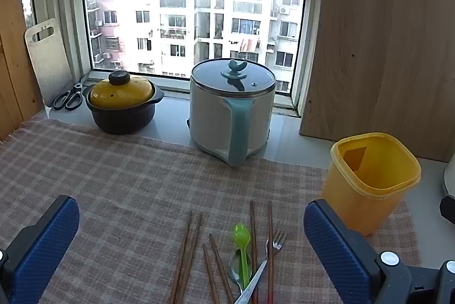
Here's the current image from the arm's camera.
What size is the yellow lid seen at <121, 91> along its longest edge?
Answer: 14.7 cm
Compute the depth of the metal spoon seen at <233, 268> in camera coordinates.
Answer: 33.3 cm
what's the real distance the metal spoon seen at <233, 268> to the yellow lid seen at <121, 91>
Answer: 41.7 cm
